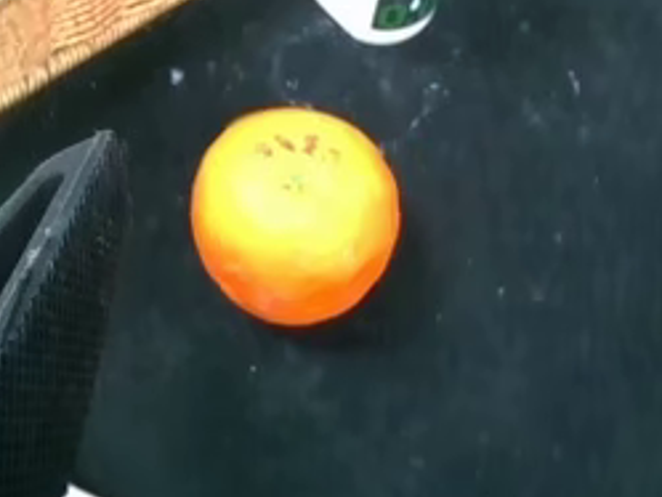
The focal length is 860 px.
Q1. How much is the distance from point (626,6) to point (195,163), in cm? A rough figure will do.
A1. 22

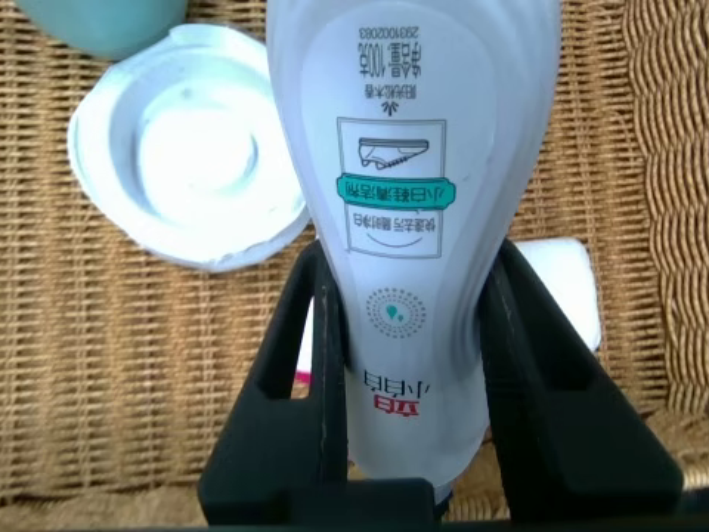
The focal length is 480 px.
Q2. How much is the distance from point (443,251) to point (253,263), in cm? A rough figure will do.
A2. 16

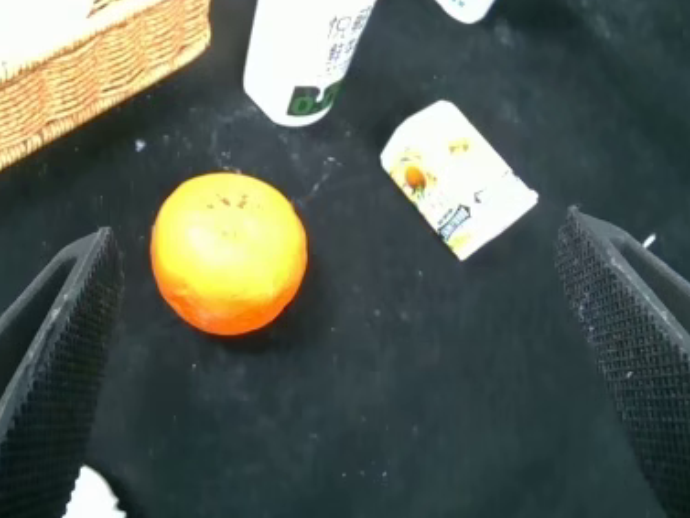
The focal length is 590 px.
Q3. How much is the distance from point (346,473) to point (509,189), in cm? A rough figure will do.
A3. 17

